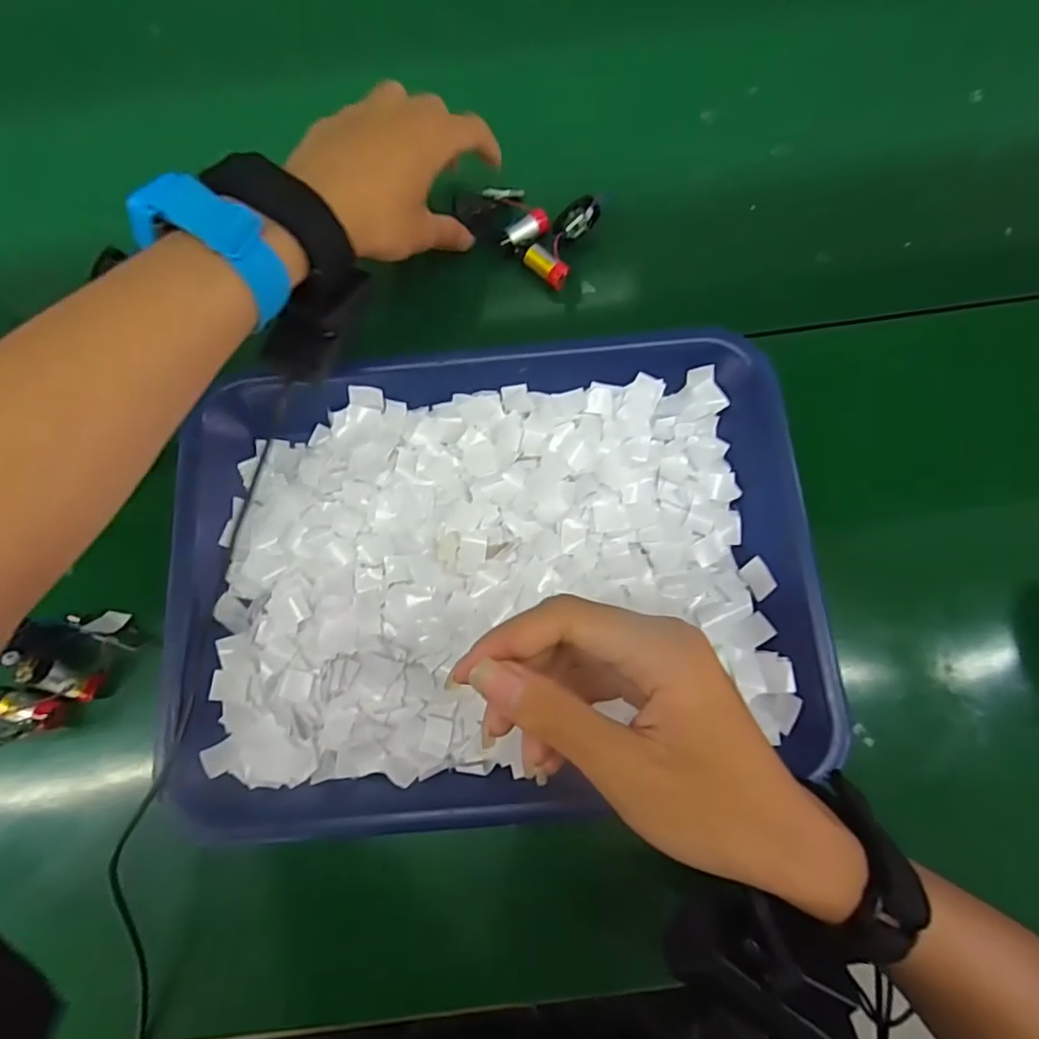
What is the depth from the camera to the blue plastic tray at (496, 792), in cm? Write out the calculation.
Edges: (166, 592), (823, 592)
True span across the line of sight ≈ 35.9 cm
Span in pixels = 823 − 166 = 657 px
Focal length ≈ 580 px
Depth = focal length × true span / span in pixels = 580 × 35.9 / 657 = 31.7 cm
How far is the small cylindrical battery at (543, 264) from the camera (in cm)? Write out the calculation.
Edges: (524, 252), (565, 282)
True span across the line of sight ≈ 3.3 cm
Span in pixels = √((565 − 524)² + (282 − 252)²) = 51 px
Depth = focal length × true span / span in pixels = 580 × 3.3 / 51 = 37.5 cm
